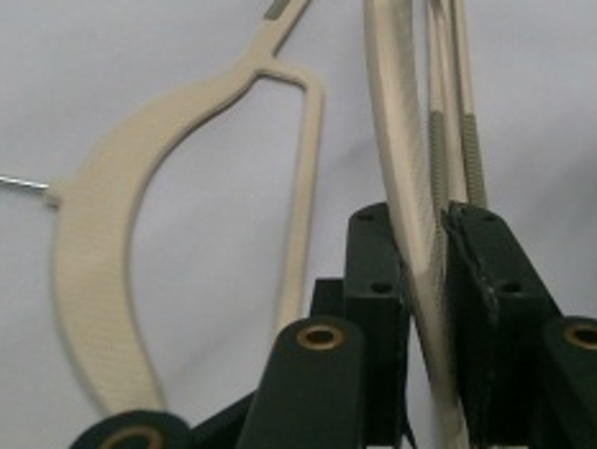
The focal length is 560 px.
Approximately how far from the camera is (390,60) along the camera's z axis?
8.8cm

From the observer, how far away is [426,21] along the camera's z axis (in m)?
0.259

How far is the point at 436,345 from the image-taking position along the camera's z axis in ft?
0.293

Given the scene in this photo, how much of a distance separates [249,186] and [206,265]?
1.30 inches

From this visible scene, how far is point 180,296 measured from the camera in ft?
0.529

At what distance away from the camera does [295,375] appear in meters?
0.065

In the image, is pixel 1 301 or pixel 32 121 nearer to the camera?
pixel 1 301

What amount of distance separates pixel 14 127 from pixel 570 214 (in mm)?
200

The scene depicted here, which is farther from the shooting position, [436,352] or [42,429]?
[42,429]

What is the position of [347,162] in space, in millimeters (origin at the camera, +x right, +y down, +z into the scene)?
(18, -22, 202)

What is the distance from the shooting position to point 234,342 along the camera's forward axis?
15.8 centimetres

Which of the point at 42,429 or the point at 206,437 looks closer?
the point at 206,437

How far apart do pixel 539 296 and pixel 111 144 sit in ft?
0.480

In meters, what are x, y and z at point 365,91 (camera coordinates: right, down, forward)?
(0.028, -0.054, 0.225)

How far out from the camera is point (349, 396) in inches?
2.39

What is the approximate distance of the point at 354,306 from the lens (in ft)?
0.256

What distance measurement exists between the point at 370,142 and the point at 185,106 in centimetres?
6.8
